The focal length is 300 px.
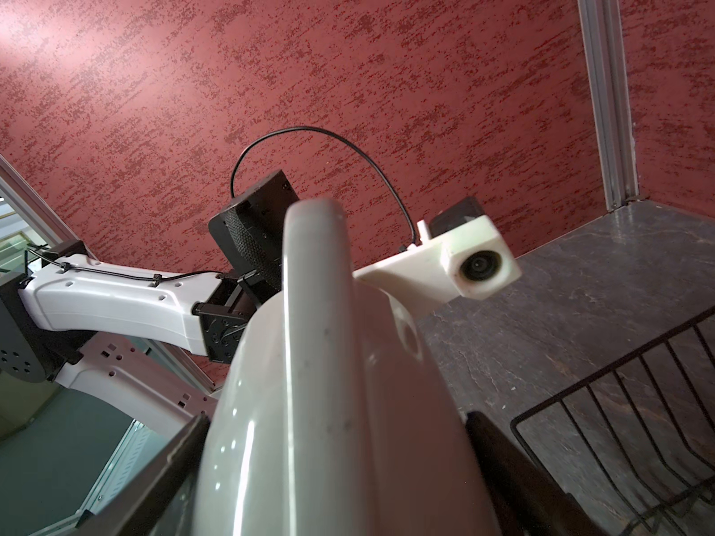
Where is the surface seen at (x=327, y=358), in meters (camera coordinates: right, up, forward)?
(-0.006, -0.017, 0.061)

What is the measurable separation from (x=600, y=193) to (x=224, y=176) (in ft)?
2.490

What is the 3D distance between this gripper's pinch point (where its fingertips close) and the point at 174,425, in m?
0.366

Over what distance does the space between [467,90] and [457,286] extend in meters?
0.504

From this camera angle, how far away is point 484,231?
0.517ft

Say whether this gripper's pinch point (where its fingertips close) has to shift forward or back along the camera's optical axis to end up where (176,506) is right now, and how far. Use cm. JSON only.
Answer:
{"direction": "back", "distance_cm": 2.9}

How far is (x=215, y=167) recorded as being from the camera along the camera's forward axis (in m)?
0.549

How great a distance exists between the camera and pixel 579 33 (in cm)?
52.8

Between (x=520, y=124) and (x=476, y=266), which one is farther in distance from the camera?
(x=520, y=124)

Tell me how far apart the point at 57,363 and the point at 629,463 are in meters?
0.592

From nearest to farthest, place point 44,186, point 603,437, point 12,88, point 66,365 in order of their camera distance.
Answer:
point 66,365 < point 603,437 < point 12,88 < point 44,186

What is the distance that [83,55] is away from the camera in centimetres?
45.4

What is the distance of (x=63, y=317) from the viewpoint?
0.273m

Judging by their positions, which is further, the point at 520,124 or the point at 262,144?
the point at 520,124

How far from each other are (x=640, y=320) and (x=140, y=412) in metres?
0.644

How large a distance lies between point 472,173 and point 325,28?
359 millimetres

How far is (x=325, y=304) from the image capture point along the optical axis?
6.6cm

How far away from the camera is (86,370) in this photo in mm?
310

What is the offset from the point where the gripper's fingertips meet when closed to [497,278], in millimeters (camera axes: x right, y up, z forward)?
(81, 43, 68)

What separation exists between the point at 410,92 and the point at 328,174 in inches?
7.73

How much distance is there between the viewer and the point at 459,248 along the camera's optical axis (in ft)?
0.519

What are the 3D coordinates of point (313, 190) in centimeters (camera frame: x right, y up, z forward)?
(-8.9, 14.5, 58.7)

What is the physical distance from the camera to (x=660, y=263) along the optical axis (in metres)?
0.481

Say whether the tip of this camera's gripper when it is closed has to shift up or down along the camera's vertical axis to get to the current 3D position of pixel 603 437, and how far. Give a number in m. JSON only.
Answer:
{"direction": "down", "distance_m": 0.121}

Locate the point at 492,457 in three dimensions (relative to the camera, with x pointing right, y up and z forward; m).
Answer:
(0.030, -0.040, 0.073)

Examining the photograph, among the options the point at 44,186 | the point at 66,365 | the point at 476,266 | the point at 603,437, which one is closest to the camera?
the point at 476,266

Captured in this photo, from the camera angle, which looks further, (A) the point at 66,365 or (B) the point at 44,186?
(B) the point at 44,186
